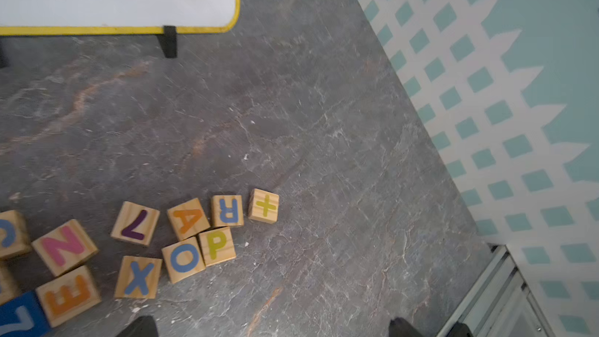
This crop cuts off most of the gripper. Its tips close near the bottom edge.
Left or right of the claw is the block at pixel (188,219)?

left

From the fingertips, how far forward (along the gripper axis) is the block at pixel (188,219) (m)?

0.133 m

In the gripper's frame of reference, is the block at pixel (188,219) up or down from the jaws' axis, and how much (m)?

down: 0.037 m

